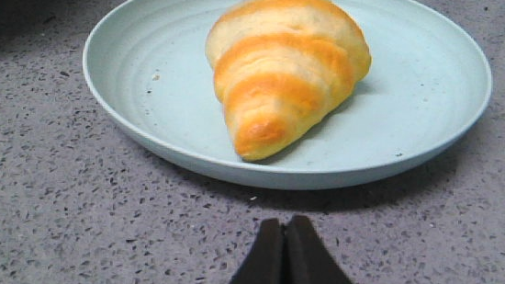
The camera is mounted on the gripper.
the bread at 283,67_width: 0.076 meters
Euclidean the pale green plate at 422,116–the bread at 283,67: 0.081 meters
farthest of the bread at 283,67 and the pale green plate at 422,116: the pale green plate
